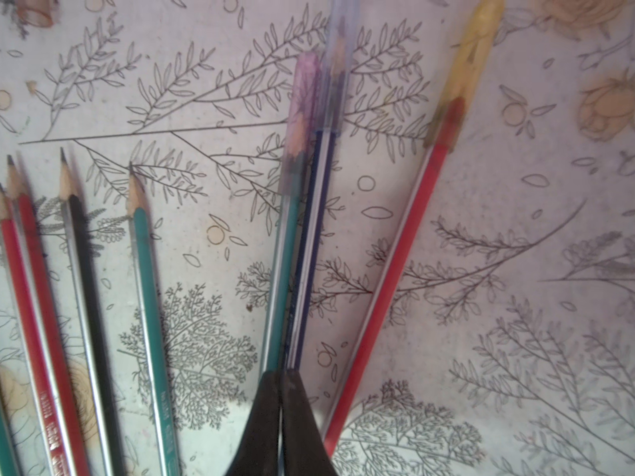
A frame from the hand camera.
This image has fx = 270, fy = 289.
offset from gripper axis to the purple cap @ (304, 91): right 9 mm and up 88 mm
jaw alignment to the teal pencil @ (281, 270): right 0 mm and up 30 mm
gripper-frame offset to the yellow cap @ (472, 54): right 67 mm, up 99 mm and forward 50 mm
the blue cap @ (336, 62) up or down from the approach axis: up
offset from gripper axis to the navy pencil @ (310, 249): right 11 mm and up 38 mm
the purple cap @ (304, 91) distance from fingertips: 102 mm
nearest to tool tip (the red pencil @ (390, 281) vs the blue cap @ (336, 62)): the red pencil
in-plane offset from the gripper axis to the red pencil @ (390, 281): right 41 mm and up 29 mm
